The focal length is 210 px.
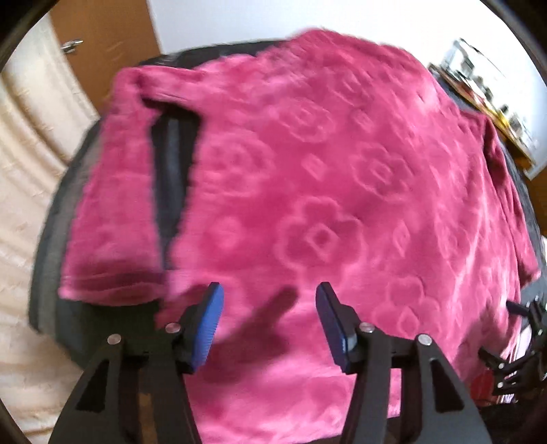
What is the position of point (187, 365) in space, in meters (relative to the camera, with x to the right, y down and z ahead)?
(-0.031, 0.050, 0.064)

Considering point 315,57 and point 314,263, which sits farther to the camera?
point 315,57

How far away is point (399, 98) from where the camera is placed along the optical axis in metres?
0.246

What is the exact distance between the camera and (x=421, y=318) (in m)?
0.146

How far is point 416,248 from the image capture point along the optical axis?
16.9 cm

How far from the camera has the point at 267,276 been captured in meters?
0.162

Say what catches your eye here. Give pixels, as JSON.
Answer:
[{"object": "wooden door", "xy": [103, 41]}, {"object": "dark round table", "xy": [51, 273]}, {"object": "cream curtain", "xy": [24, 170]}, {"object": "cluttered shelf", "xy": [478, 89]}]

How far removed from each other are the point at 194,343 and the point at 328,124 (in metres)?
0.251

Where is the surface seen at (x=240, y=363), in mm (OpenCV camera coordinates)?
(-22, 99, 136)

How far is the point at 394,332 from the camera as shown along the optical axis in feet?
0.471

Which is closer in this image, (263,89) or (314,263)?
(314,263)

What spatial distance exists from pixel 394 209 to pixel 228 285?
0.170 m

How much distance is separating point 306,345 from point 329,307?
0.063 metres

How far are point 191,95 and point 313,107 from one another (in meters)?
0.168

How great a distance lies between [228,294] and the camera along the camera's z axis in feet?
0.513

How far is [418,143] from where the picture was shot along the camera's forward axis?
0.223m

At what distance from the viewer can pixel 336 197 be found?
0.188m

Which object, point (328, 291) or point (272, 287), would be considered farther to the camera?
point (272, 287)
